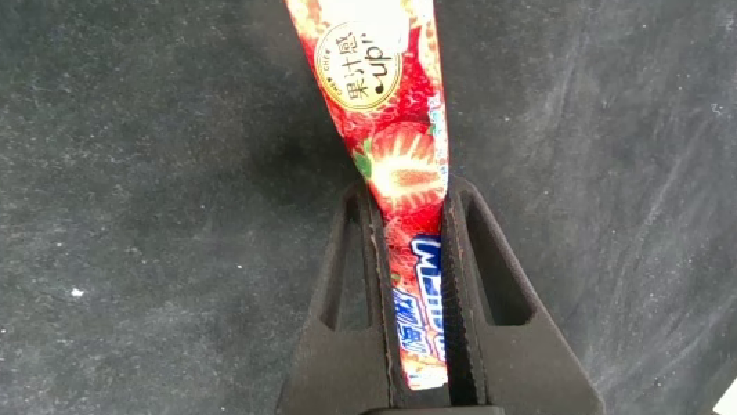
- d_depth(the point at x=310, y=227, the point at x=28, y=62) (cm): 4.5
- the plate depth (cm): no plate in this image
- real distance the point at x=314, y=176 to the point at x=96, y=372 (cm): 7.8
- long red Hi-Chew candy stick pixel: x=398, y=194
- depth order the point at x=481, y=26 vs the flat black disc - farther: flat black disc not found
